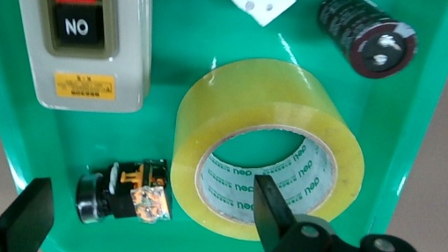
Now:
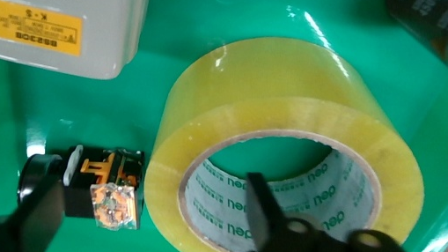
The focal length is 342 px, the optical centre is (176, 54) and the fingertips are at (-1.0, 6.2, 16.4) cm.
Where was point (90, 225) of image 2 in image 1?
[134, 222]
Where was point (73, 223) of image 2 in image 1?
[121, 223]
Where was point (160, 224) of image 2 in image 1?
[187, 208]
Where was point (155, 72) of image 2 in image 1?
[165, 98]
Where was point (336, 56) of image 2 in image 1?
[294, 65]
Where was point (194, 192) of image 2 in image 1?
[207, 182]
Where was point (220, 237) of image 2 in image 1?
[232, 212]
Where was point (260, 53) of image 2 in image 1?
[238, 73]
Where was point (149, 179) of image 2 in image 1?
[173, 178]
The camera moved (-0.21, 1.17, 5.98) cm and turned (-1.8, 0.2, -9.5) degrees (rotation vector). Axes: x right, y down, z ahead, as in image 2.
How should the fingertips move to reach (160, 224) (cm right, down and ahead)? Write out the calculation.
In image 1: (187, 208)
Lens distortion: small
Without the rotation = (187, 208) rotated by (1.8, -0.2, 9.5) degrees = (161, 195)
Parallax in y = 195 - 224 = -29 px
Pixels from centre = 195 - 54 = 141 px
Depth = (focal length * move down - pixels from centre * move ahead) / parallax = (342 * 1.17 - 141 * 5.98) / (-29) = (400.14 - 843.18) / (-29) = -443.04 / (-29) = 15.3 cm
Right of the camera = (x - centre x) * depth / focal length = (160 - 176) * 15.3 / 342 = -0.7 cm
Down from the camera = (y - centre y) * depth / focal length = (224 - 54) * 15.3 / 342 = 7.6 cm
Offset = (right, down, depth) - fingertips = (-0.7, 7.6, 15.3) - (-1.0, 6.2, 16.4) = (0.3, 1.4, -1.1) cm
Is that point where the fingertips would close? maybe
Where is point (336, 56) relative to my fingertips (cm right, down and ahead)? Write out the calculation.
In image 1: (294, 65)
Lens distortion: small
Without the rotation = (294, 65) rotated by (1.8, -0.2, 9.5) degrees = (290, 73)
Parallax in x = 290 - 336 = -46 px
Pixels from centre = 290 - 176 = 114 px
Depth = (focal length * move right - pixels from centre * move ahead) / parallax = (342 * (-0.21) - 114 * 5.98) / (-46) = (-71.82 - 681.72) / (-46) = -753.54 / (-46) = 16.4 cm
Right of the camera = (x - centre x) * depth / focal length = (336 - 176) * 16.4 / 342 = 7.7 cm
Down from the camera = (y - centre y) * depth / focal length = (56 - 54) * 16.4 / 342 = 0.1 cm
Offset = (right, down, depth) - fingertips = (7.7, 0.1, 16.4) - (-1.0, 6.2, 16.4) = (8.7, -6.1, 0.0) cm
Is that point where the fingertips would close? no
